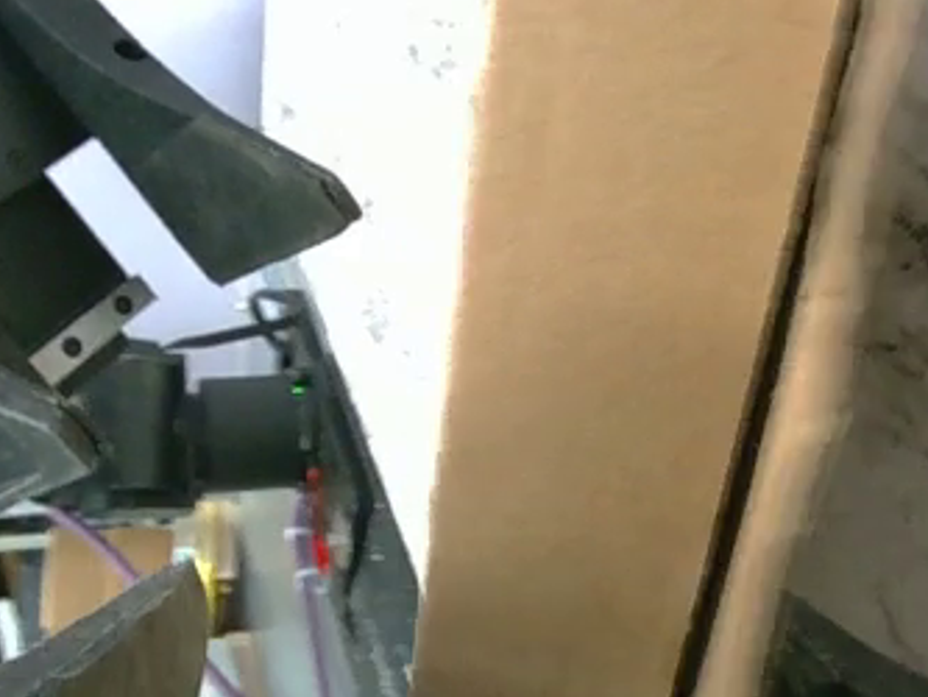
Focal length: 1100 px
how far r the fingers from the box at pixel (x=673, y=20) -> 9.0 centimeters
